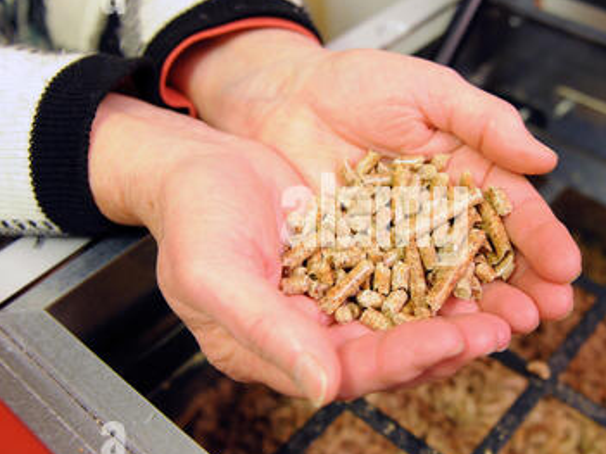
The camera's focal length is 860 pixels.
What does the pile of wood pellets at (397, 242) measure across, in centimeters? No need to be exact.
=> 8 cm
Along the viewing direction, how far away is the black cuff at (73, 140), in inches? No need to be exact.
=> 15 in
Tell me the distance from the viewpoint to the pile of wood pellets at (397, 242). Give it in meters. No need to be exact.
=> 0.41 m
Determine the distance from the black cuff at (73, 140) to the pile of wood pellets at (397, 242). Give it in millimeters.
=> 153 mm
